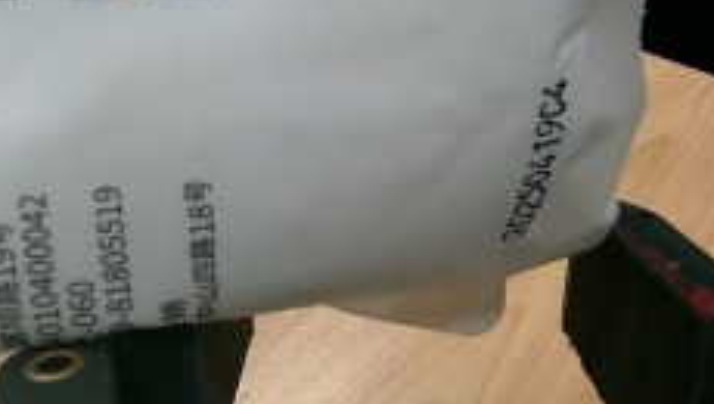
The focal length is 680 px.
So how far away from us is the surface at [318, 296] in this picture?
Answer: 0.066 metres
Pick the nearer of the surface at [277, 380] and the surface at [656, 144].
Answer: the surface at [277, 380]
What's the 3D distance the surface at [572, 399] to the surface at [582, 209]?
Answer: 0.142 metres
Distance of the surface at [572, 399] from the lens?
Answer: 0.194 metres
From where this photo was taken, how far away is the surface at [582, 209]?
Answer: 0.070 metres
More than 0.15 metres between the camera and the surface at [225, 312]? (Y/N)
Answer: N
